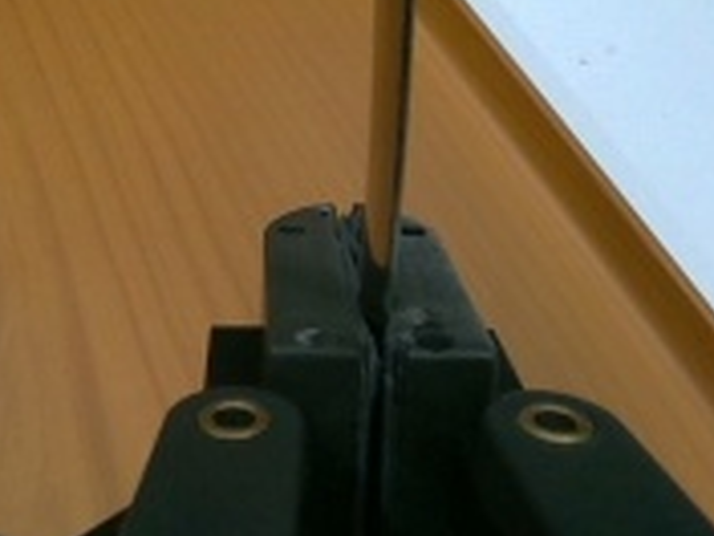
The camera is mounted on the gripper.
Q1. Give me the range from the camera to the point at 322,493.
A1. The point at 322,493 has a depth from the camera of 78 mm.

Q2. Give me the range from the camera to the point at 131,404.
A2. The point at 131,404 has a depth from the camera of 176 mm.

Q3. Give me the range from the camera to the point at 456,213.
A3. The point at 456,213 has a depth from the camera of 207 mm.

